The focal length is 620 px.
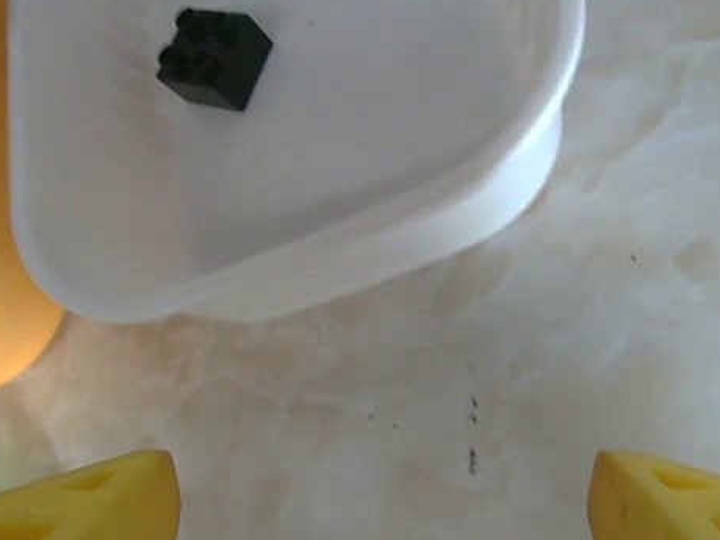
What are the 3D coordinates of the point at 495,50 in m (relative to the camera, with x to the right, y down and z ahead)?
(0.045, -0.073, 0.201)

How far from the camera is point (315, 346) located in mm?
203

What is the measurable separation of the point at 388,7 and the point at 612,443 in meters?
0.166

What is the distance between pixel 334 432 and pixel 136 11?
7.84 inches

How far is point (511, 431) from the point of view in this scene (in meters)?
0.172

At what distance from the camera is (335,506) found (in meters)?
0.186

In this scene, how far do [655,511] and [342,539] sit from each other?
0.127 m

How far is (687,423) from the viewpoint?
156mm

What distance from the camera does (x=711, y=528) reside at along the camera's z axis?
0.218 feet

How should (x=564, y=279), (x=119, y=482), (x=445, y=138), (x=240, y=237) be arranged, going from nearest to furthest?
1. (x=119, y=482)
2. (x=564, y=279)
3. (x=445, y=138)
4. (x=240, y=237)

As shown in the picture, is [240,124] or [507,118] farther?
[240,124]

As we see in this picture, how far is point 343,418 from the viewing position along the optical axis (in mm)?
192

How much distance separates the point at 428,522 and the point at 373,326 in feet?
0.195

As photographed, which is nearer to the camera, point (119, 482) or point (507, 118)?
point (119, 482)

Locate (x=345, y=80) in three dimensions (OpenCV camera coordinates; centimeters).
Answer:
(-0.5, -6.9, 22.3)

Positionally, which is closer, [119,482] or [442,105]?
[119,482]

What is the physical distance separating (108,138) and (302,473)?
13.4 centimetres

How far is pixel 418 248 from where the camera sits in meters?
0.165

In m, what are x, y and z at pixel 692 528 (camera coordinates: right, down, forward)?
(0.037, 0.028, 0.067)

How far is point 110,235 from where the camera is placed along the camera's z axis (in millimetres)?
198

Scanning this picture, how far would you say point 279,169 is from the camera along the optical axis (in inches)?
8.80

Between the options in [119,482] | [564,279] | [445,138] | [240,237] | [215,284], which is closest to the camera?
[119,482]

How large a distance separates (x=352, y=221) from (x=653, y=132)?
0.103 metres
